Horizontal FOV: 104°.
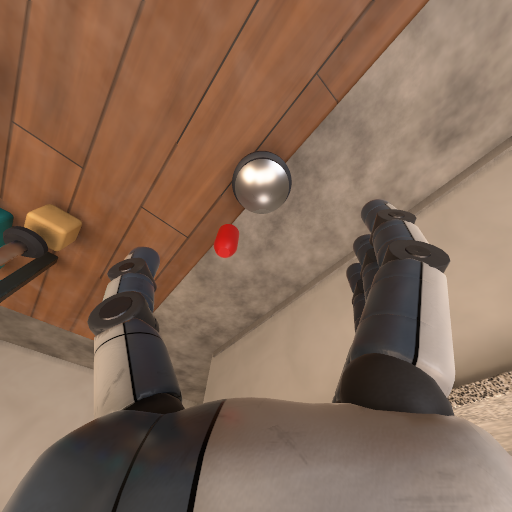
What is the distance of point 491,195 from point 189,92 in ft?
4.604

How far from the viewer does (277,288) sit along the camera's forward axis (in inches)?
64.79

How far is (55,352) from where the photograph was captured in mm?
2233

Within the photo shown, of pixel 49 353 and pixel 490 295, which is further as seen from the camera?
pixel 49 353

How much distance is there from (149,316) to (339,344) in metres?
1.256

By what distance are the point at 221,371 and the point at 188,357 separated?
0.580 m

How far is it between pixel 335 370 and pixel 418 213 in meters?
1.039

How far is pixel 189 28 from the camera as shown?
0.243 metres

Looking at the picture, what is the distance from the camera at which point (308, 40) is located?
0.248 m

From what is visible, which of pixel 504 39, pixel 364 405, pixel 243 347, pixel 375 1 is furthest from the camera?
pixel 243 347

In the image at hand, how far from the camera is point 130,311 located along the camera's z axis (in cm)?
8.3

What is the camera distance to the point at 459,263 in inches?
35.64

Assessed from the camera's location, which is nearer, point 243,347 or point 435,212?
point 435,212

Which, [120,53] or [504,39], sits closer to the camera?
[120,53]

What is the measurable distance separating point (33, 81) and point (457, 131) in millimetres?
1573

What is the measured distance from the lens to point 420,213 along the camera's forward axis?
3.939ft

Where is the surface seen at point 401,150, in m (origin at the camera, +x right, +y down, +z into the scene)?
(0.777, -0.564, 1.067)

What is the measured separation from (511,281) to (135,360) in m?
1.207

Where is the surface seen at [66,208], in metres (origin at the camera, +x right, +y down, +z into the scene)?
(-0.356, -0.089, 0.375)

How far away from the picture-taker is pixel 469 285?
2.738 ft

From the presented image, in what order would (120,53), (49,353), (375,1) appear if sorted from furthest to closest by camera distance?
1. (49,353)
2. (120,53)
3. (375,1)

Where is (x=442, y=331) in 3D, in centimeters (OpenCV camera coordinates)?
(4.2, 1.7, 4.5)

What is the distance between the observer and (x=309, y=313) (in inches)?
56.69
